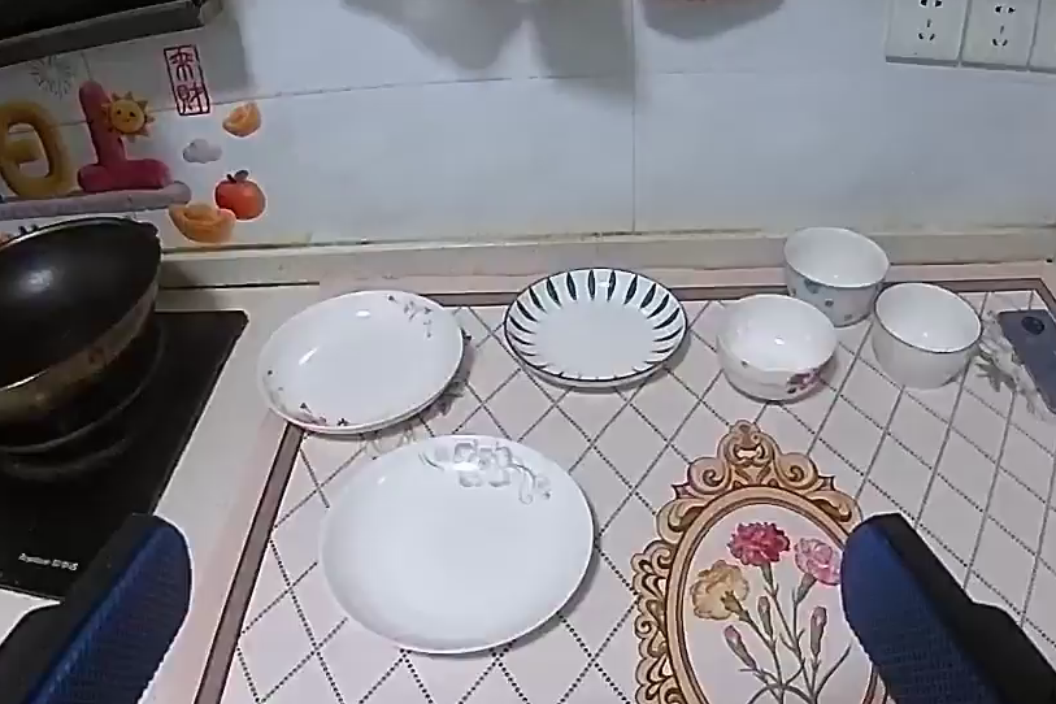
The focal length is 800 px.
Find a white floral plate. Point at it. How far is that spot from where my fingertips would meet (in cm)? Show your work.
Where the fingertips would meet: at (513, 496), depth ~ 13.1 cm
White floral plate: at (363, 361), depth ~ 80.2 cm
Ahead = object depth - fingertip depth = 80.2 - 13.1 = 67.1 cm
Right of the fingertips ~ -15.5 cm
Down from the fingertips ~ 4.0 cm
Straight-line distance = sqrt(ahead**2 + right**2 + down**2) = sqrt(67.1**2 + (-15.5)**2 + 4.0**2) = 69.0 cm
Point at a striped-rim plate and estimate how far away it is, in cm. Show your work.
Location: (594, 327)
Edges: (503, 329), (687, 329)
Size in the image = 687 - 503 = 184 px
True size ~ 18.6 cm
Depth = focal length * true size / size in the image = 800 * 18.6 / 184 = 80.9 cm
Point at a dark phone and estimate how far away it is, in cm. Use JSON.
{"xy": [1047, 361], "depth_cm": 69.6}
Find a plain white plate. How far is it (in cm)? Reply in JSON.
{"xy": [456, 543], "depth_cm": 60.9}
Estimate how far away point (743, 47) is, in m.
0.737
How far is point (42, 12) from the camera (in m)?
0.651
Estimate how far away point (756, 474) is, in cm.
63.8
